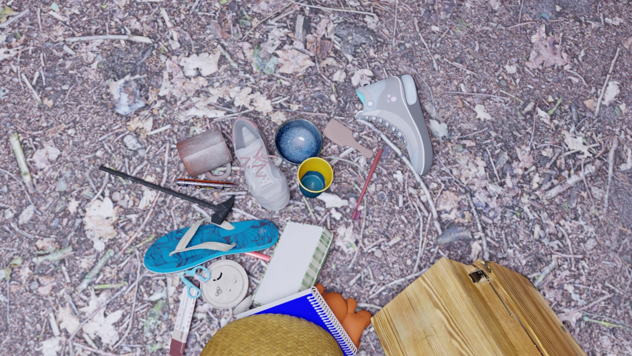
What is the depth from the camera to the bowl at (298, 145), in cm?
108.1
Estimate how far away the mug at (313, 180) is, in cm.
103.3
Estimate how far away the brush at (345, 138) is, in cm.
111.9
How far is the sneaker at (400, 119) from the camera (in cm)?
110.3
